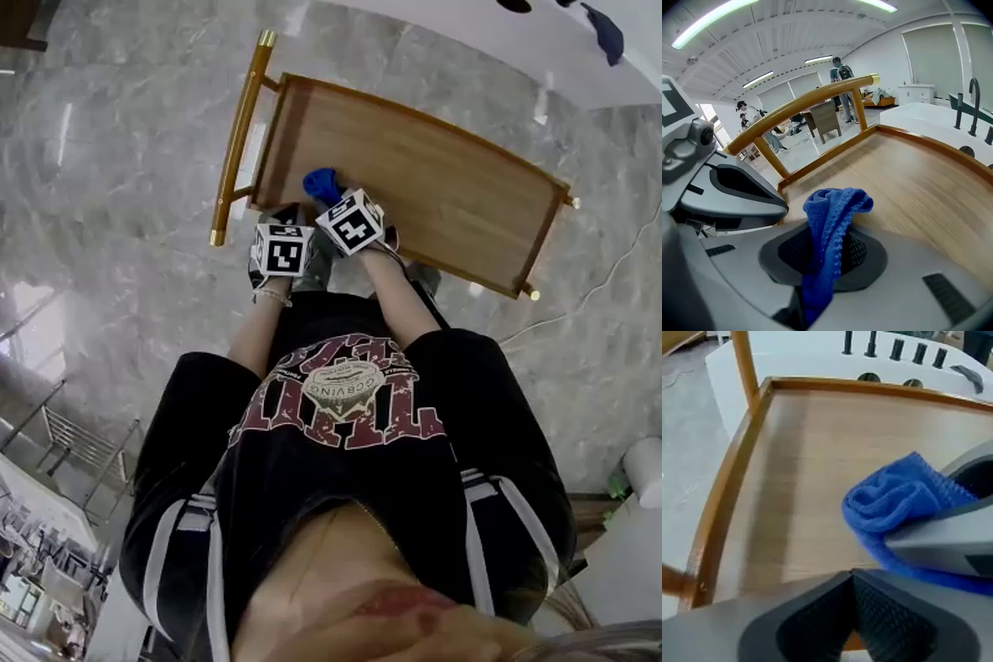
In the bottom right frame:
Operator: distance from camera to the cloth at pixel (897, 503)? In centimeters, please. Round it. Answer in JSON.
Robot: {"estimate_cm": 12}
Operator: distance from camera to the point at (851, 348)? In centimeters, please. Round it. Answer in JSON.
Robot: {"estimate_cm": 70}
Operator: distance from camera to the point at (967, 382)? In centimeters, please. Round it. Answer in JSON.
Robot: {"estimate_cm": 68}
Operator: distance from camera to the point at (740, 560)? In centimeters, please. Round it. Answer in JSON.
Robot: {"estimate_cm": 15}
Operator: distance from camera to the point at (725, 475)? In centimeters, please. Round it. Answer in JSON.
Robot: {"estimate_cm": 17}
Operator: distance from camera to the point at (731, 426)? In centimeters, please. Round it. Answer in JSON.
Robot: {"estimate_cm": 94}
